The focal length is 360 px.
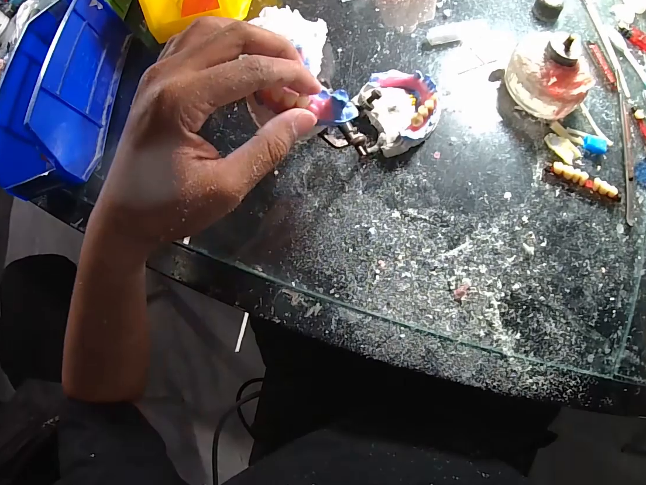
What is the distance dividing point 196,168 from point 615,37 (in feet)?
1.409

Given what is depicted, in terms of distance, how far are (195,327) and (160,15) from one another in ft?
3.206

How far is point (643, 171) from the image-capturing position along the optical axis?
0.236 meters

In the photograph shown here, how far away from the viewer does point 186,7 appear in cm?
32.6

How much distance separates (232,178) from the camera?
0.158 meters

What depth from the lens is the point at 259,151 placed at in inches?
6.42

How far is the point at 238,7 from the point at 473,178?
306mm

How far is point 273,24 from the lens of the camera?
0.898ft

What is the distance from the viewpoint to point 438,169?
0.907 ft

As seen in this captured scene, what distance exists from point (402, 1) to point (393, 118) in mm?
155

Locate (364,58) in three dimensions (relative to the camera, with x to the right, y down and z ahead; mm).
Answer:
(33, -170, 302)

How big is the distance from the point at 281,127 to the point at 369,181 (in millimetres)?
131

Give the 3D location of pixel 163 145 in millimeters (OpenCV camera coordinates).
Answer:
(-67, -39, 134)

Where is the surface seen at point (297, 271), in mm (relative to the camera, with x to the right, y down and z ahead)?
(-20, 23, 285)

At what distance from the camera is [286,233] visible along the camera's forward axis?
290 mm

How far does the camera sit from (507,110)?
0.273 meters

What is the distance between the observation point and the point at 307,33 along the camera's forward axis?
0.911 ft
